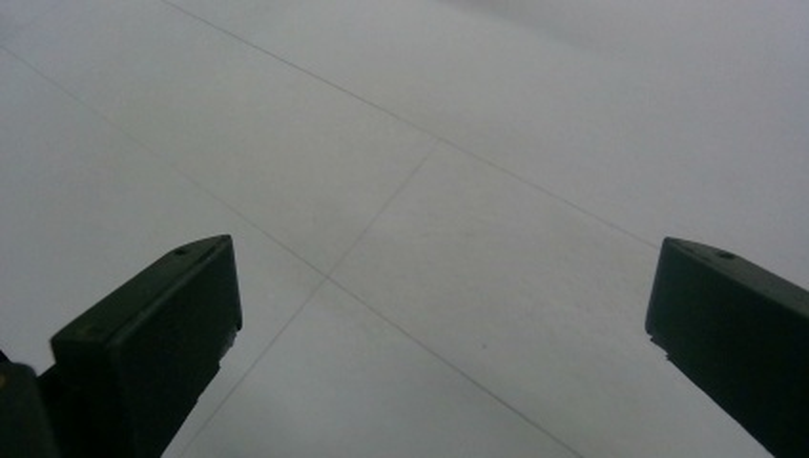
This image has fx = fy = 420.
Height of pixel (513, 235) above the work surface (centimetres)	0.0
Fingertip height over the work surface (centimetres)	7.1
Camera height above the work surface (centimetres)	17.4
